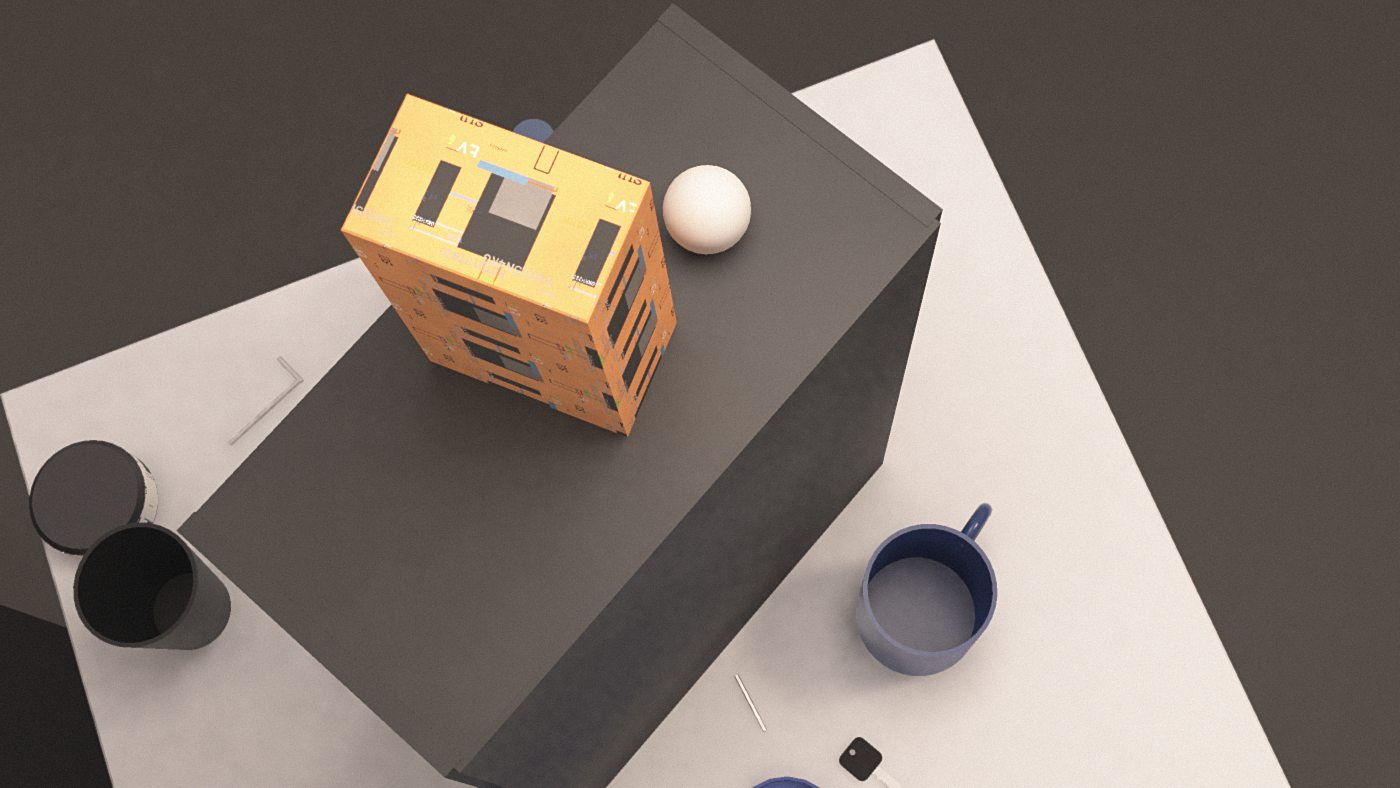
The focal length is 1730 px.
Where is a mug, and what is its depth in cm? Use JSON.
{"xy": [927, 596], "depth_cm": 122.9}
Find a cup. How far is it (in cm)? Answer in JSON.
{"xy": [149, 591], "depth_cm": 124.3}
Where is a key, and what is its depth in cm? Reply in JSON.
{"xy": [865, 762], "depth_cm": 120.2}
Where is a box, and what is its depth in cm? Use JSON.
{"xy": [517, 262], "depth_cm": 62.2}
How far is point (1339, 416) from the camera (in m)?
2.09
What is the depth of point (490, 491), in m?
0.77
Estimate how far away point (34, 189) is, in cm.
224.8
